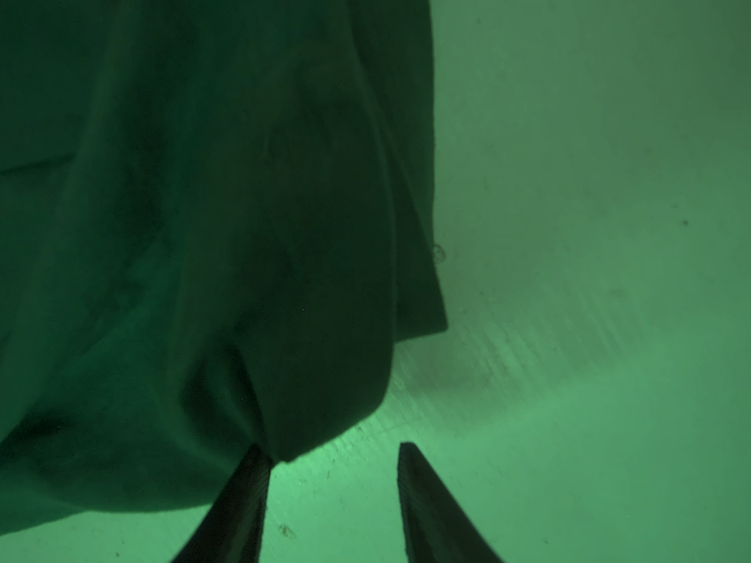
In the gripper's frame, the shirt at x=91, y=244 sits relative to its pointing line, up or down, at 5.2 cm up.
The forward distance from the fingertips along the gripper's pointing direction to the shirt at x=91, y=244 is 3.3 cm.
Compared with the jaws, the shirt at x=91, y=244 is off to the left.
